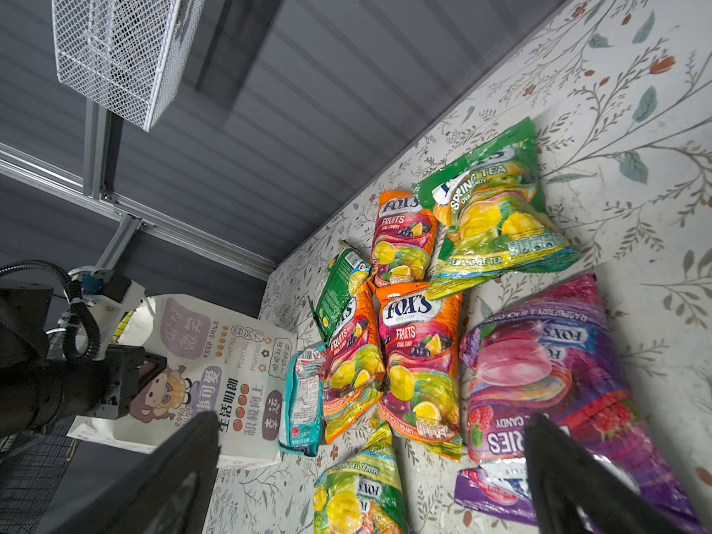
If the photo were rotated 180 degrees, would the green packet seen at (348, 269) be to the left or right of the purple packet seen at (540, 354)?
right
If a laser dot intended for the green packet seen at (348, 269) fell on the purple packet seen at (540, 354), would the dot be off to the right or left of where it should be?
right
